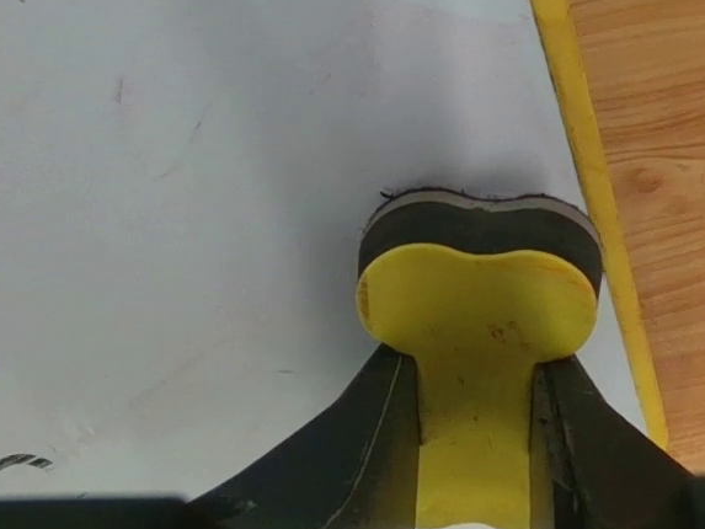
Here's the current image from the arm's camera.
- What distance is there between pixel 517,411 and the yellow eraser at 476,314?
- 0.02 m
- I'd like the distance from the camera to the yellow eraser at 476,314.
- 0.12 m
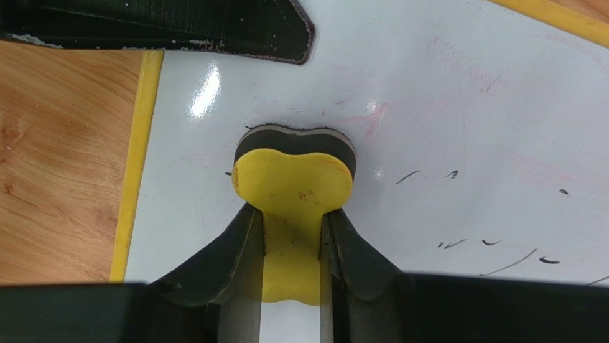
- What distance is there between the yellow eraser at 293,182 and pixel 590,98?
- 0.11 m
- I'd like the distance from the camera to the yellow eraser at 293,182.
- 0.12 m
